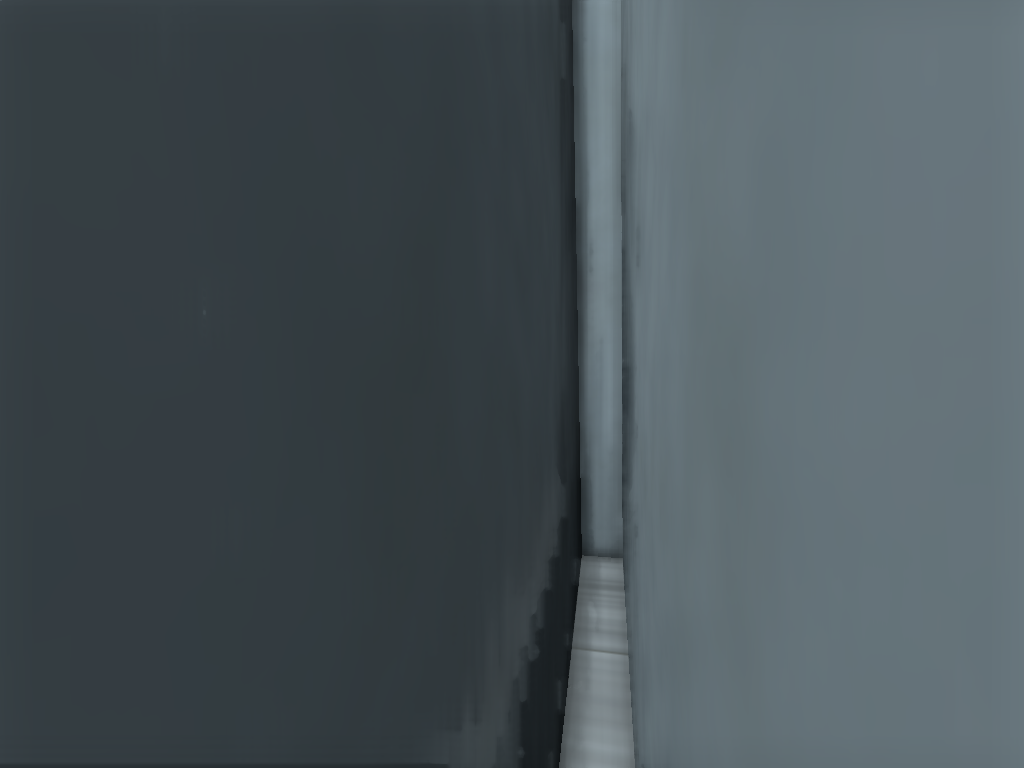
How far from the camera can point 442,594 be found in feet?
0.616

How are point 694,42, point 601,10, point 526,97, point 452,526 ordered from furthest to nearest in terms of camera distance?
point 601,10
point 526,97
point 452,526
point 694,42

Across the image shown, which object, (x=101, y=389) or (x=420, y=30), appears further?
(x=420, y=30)

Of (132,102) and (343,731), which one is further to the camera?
(343,731)

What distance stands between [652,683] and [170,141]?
0.407 meters

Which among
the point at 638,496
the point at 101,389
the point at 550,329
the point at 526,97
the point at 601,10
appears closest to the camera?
the point at 101,389

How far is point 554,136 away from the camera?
0.604m

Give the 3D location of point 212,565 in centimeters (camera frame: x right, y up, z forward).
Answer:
(-5.3, -3.2, 7.9)

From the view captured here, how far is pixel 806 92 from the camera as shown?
0.070 metres

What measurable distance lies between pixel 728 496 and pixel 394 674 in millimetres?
119

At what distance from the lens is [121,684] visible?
0.064 metres

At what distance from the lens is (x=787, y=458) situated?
0.256 ft

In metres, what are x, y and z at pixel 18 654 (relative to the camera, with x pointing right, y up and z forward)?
(-0.059, -0.032, 0.053)

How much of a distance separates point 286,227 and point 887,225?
0.105m

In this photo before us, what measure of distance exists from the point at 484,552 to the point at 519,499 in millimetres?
101

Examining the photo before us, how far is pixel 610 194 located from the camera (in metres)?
0.979

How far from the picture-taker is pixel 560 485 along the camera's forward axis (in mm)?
644

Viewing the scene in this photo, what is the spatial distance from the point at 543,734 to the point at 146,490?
1.760 feet

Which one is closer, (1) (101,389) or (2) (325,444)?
(1) (101,389)

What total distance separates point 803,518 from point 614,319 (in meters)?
0.979

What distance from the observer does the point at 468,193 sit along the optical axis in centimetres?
22.7

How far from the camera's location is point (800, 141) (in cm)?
7.2

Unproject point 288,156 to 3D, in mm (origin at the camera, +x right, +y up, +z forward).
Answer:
(-50, 51, 99)
